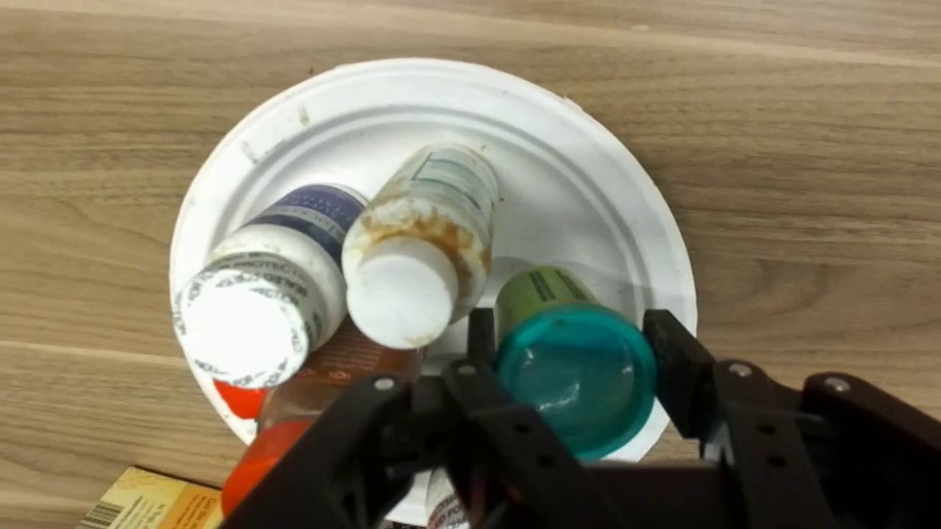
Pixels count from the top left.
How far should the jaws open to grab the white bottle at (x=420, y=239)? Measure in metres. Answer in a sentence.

For the white bottle at (x=420, y=239), the width is 0.039 metres.

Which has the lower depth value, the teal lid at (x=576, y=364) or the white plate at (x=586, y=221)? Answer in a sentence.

Depth-wise, of the teal lid at (x=576, y=364) and the white plate at (x=586, y=221), the nearer is the teal lid.

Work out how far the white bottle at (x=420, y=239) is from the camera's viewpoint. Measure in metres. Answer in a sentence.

The z-distance from the camera to the white bottle at (x=420, y=239) is 0.138 metres.

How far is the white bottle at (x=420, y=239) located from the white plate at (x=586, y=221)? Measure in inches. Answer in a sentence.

distance from the white bottle at (x=420, y=239) to the white plate at (x=586, y=221) is roughly 3.8 inches

